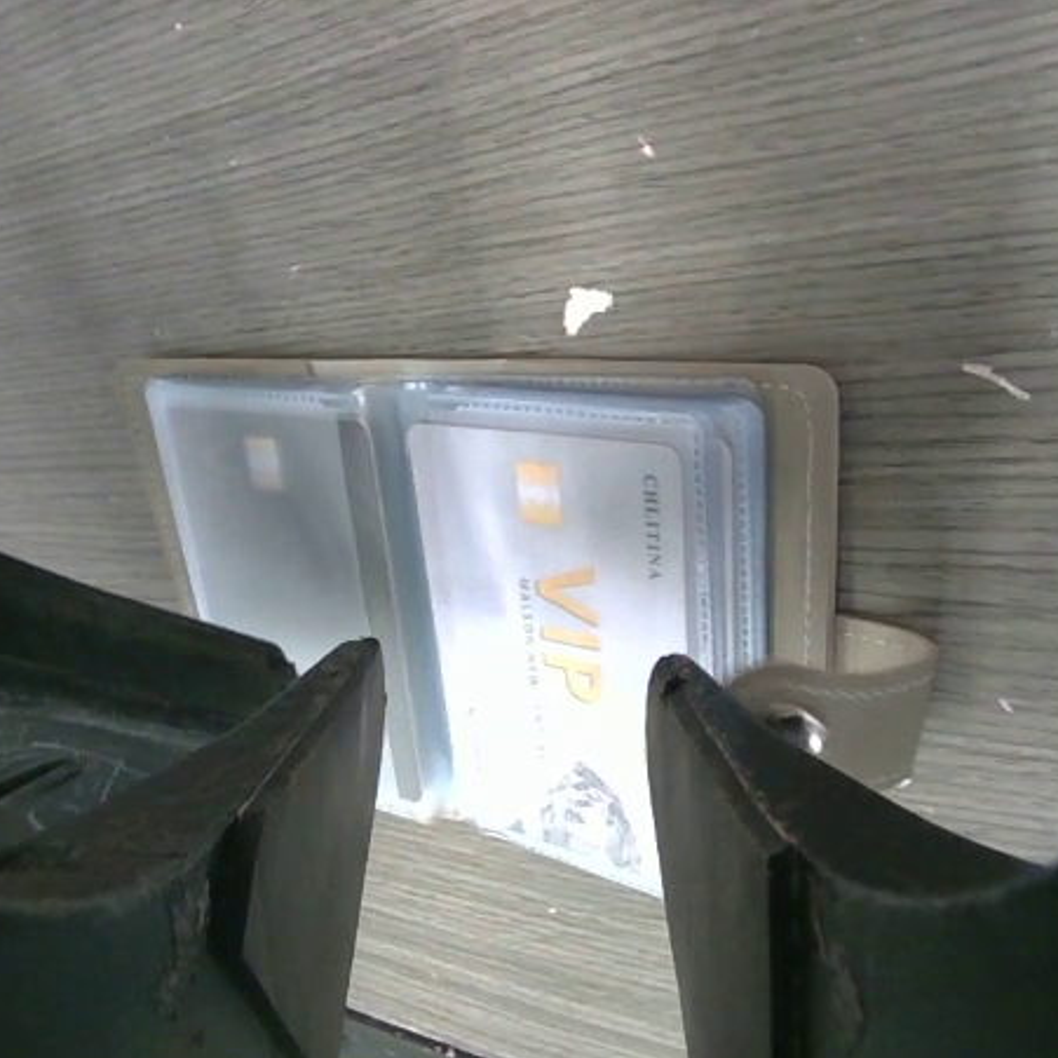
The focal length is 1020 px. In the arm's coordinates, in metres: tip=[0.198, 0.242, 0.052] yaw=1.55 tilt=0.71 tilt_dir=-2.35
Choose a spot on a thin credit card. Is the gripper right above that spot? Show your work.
Thin credit card: pixel (554, 512)
Going straight down, the gripper lands at: (605, 603)
Error right in the image ~ -0.009 m
Error up in the image ~ 0.014 m
Image right, in the arm's axes = (cos(yaw), sin(yaw)) = (cos(1.55), sin(1.55)) = (0.021, 1.000)
Image up, in the arm's axes = (-sin(yaw), cos(yaw)) = (-1.000, 0.021)
Move = error right * image right + error up * image up = -0.009 * (0.021, 1.000) + 0.014 * (-1.000, 0.021) = (-0.014, -0.009) m
Target = tip + move = (0.198, 0.242) + (-0.014, -0.009) = (0.184, 0.233) m
Distance to move = sqrt((-0.014)**2 + (-0.009)**2) = 0.017 m
Lined up (within 0.02 m)? 0.017 < 0.02, so yes
